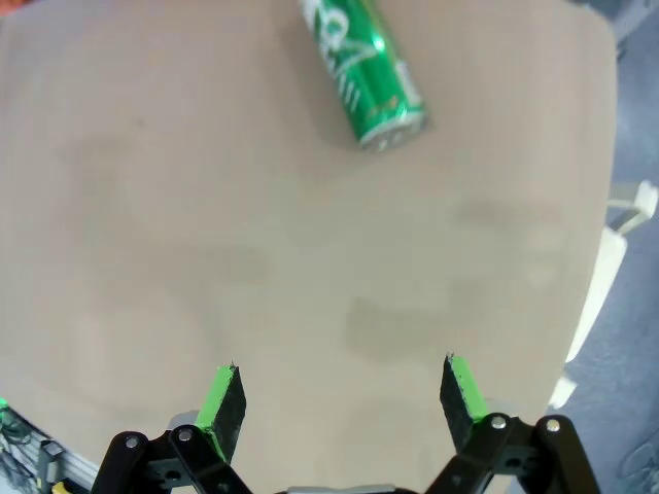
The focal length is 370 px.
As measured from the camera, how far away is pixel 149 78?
1.016 ft

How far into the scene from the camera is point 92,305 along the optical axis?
343 mm

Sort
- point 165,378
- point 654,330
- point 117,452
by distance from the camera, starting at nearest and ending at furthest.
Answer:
point 117,452 < point 165,378 < point 654,330

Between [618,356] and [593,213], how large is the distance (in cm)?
118.8

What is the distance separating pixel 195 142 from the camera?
0.307m

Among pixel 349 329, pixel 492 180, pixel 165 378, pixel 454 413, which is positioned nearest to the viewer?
pixel 454 413

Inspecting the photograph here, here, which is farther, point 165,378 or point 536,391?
point 165,378

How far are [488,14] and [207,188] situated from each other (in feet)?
0.925

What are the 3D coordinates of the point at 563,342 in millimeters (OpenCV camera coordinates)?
(195, 71, 270)

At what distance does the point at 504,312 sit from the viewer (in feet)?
0.908

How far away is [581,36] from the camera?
24.1cm

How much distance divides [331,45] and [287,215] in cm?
13.4

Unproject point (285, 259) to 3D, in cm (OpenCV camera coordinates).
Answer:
(-3.5, 0.3, 30.2)

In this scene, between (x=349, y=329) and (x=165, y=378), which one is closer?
(x=349, y=329)

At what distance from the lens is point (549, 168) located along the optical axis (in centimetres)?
25.9

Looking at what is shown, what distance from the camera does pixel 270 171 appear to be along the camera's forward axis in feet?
0.977

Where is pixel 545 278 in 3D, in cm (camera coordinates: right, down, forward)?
(17.1, 1.7, 26.9)

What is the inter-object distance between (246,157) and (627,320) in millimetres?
1353

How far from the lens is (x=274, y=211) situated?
300 millimetres

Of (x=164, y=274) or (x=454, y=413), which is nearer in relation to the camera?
(x=454, y=413)

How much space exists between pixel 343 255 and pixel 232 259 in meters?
0.093

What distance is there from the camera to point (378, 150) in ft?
0.921

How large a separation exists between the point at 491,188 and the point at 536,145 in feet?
0.175
